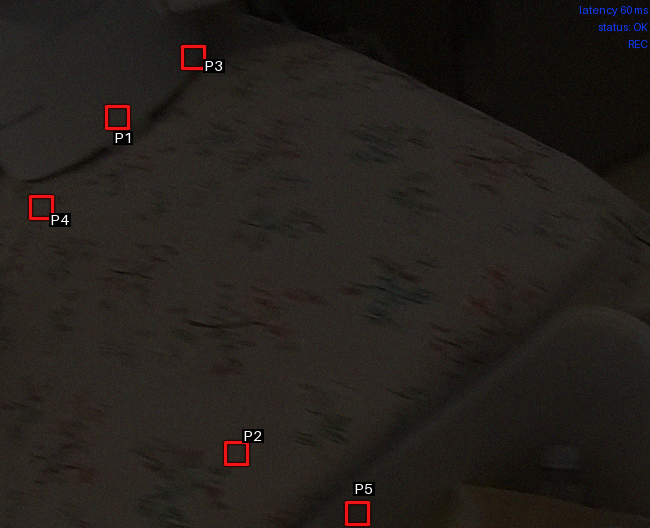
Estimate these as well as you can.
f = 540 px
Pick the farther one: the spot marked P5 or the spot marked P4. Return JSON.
{"answer": "spot marked P4"}

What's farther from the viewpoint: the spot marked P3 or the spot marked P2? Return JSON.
{"answer": "spot marked P3"}

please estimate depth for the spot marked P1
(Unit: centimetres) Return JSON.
{"answer_cm": 39.1}

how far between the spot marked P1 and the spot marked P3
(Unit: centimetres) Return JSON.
{"answer_cm": 8.5}

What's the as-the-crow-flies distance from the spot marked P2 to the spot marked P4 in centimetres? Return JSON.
{"answer_cm": 30.2}

